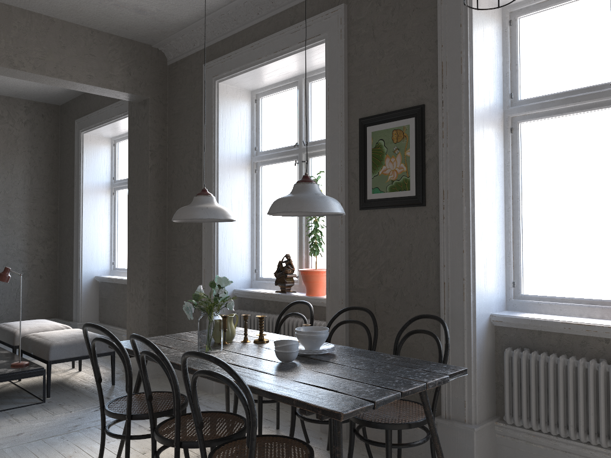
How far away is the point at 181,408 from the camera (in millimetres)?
2840

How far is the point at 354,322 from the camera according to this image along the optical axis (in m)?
3.30

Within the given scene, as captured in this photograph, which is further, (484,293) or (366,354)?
(484,293)

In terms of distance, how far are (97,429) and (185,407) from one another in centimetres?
132

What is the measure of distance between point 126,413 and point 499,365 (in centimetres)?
207

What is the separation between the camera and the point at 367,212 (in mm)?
3507

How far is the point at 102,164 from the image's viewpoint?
7063mm

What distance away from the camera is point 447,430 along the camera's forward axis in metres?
2.99

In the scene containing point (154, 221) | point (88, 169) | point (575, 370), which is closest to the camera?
point (575, 370)

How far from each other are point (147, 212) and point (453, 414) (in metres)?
3.56

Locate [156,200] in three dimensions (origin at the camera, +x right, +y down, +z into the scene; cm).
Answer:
(-171, -28, 527)

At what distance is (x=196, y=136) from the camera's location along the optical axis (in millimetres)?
4999

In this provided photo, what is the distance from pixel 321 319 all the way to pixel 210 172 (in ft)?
5.61

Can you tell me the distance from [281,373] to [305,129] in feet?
8.53

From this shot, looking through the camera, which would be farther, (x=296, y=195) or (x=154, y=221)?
(x=154, y=221)

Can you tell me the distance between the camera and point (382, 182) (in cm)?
341

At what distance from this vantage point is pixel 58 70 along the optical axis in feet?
15.2

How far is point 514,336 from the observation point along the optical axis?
9.87ft

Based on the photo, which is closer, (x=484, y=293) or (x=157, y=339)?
(x=484, y=293)

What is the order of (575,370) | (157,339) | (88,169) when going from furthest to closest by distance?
1. (88,169)
2. (157,339)
3. (575,370)

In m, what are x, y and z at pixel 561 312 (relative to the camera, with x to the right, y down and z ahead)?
(1.31, 0.47, 2.98)

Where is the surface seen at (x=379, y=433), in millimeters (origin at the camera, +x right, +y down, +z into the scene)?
(329, 1310, 3377)

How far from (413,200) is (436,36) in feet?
3.24
